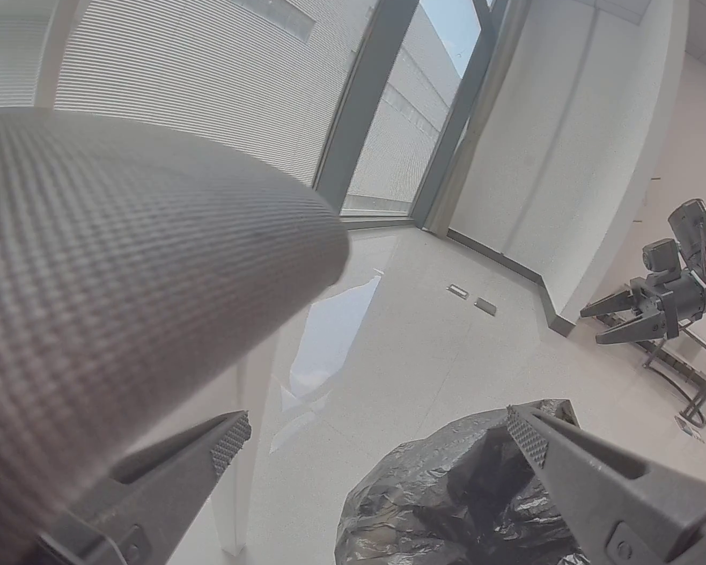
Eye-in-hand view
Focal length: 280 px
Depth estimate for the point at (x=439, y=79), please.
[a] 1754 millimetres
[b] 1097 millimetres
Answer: [a]
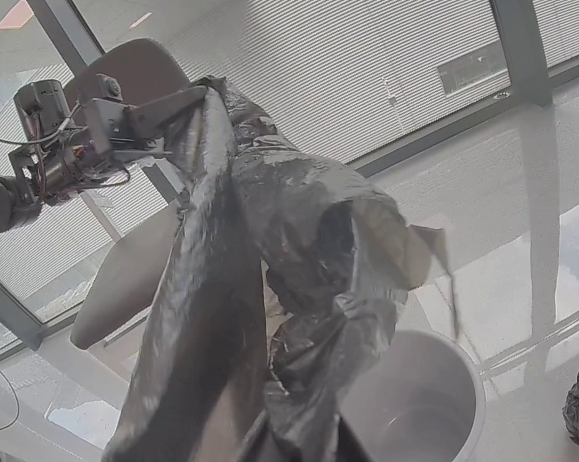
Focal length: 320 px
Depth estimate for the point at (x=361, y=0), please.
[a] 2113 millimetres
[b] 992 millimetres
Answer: [b]
